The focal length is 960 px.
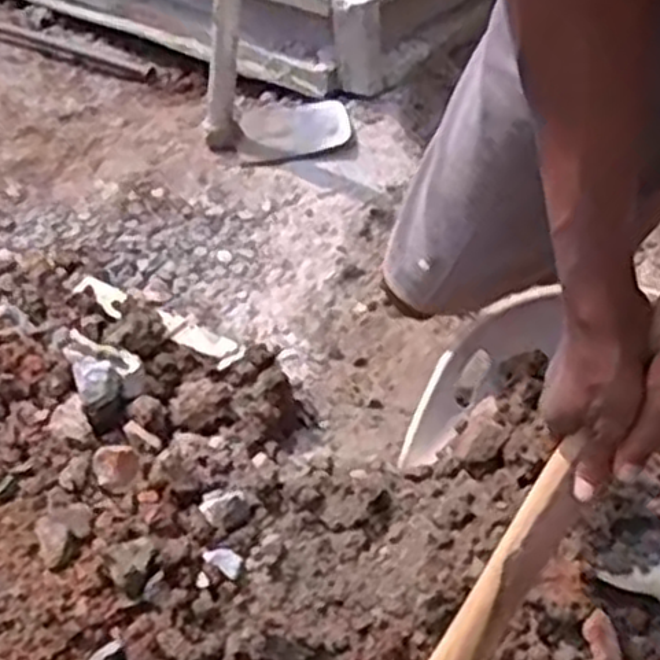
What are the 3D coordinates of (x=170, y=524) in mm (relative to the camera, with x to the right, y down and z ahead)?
(-190, 234, 1161)

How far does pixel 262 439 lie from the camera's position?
4.095ft

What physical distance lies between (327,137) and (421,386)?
0.558 meters

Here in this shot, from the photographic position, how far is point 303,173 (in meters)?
1.643

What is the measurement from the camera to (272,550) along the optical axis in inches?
45.40

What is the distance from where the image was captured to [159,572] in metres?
1.128

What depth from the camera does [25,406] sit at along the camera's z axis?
4.205ft

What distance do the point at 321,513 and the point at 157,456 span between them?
22.6 cm

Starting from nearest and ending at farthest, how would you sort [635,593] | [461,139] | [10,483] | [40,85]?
[461,139]
[635,593]
[10,483]
[40,85]

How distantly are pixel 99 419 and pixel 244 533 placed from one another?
25.7cm

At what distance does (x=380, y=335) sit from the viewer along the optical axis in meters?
1.453

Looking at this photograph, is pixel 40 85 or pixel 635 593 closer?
pixel 635 593

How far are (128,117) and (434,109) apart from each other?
61.2cm

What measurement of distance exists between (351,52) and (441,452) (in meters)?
0.833

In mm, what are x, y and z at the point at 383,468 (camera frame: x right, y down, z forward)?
(68, 175, 1211)

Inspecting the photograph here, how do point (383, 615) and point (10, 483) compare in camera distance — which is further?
point (10, 483)

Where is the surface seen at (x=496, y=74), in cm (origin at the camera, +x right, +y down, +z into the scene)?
(11.4, -17.6, 64.9)

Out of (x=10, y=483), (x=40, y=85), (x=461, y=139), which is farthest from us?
(x=40, y=85)

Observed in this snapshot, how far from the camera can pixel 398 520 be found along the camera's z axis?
1.151 meters

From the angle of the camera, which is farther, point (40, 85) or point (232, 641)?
point (40, 85)

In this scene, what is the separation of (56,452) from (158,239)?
46.2 centimetres

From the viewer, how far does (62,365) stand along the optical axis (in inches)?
51.58

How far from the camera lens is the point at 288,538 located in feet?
3.790
